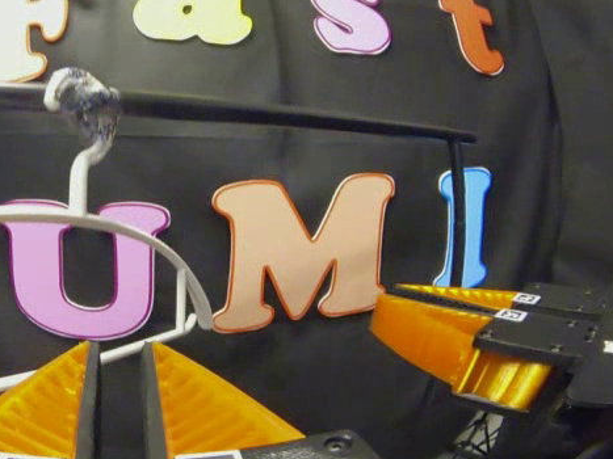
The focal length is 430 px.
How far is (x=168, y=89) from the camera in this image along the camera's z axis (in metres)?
0.69

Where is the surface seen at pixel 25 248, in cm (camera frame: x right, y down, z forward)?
(-45.5, 5.3, 58.4)

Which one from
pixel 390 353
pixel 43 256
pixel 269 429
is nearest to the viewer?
pixel 269 429

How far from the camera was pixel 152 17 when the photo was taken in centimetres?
68.5

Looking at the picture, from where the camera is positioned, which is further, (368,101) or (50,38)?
(368,101)

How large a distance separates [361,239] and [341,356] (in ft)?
0.85

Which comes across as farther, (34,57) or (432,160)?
(432,160)

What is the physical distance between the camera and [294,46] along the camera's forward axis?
2.655 ft

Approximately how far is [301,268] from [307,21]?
585 millimetres

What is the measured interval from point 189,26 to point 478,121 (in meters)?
0.73

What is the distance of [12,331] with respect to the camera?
57.7cm

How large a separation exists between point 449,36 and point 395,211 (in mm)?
576

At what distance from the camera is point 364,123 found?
0.38m

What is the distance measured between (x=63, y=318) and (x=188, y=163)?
0.37m

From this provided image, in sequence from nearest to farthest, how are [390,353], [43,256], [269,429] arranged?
[269,429], [43,256], [390,353]

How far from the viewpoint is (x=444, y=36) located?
99.7cm

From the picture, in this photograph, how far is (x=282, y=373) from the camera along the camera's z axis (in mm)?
801

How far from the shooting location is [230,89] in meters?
0.72

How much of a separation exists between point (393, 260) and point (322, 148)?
0.29 m

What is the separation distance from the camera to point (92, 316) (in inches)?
24.71

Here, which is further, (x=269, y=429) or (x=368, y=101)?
(x=368, y=101)

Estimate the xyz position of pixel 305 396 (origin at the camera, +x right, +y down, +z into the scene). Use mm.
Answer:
(31, 377, 799)

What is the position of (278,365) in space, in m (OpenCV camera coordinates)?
(-0.031, 0.301, 0.801)
